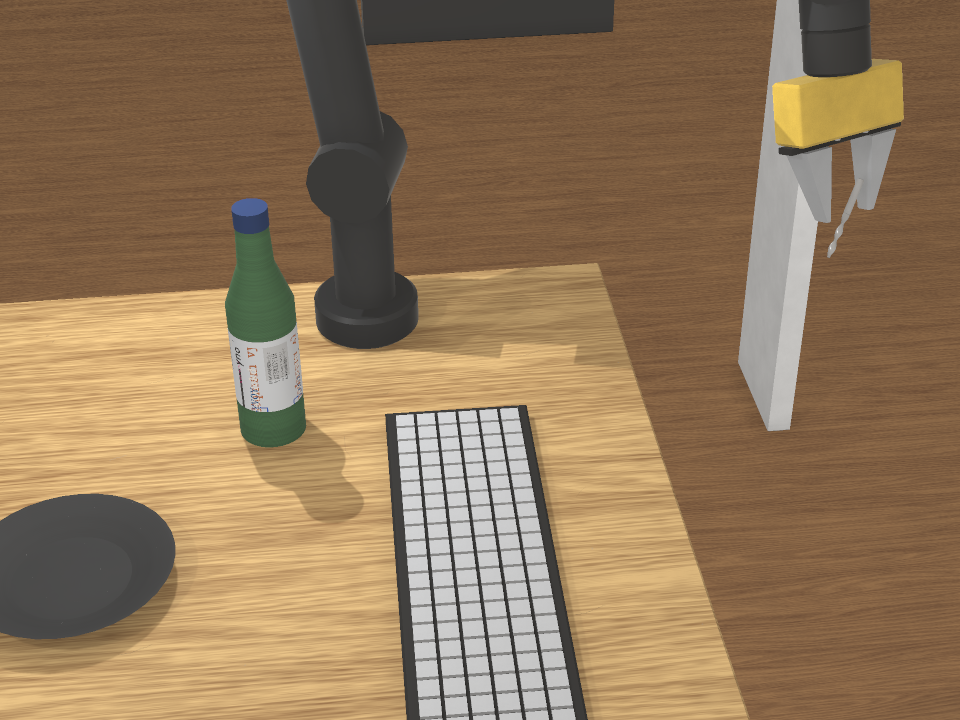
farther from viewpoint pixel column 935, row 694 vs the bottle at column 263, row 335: pixel column 935, row 694
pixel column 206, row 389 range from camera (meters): 1.47
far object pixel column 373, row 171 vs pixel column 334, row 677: pixel column 373, row 171
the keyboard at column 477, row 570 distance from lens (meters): 1.24
